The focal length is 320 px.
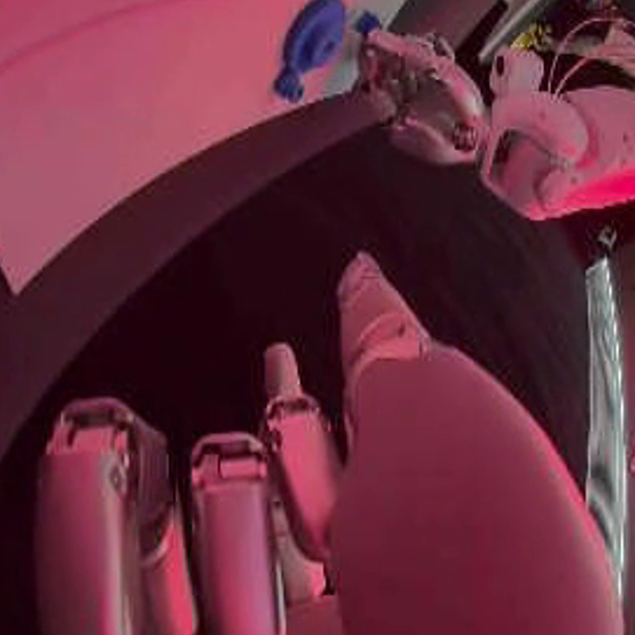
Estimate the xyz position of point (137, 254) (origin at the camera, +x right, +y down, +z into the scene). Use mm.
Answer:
(-172, -54, 284)

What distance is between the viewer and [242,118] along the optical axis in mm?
270

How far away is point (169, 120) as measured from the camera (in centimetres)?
19.9

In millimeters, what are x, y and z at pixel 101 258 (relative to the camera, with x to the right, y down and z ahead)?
(-177, -46, 235)

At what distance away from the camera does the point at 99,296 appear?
0.864ft

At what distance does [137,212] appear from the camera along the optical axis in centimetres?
24.5

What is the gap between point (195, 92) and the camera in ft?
0.654

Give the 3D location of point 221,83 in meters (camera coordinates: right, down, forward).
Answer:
(-0.072, -0.138, 0.213)

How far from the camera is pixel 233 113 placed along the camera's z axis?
0.254 m

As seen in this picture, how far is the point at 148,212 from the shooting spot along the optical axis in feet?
0.859

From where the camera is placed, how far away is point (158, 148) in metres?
0.209

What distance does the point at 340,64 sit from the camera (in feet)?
1.076
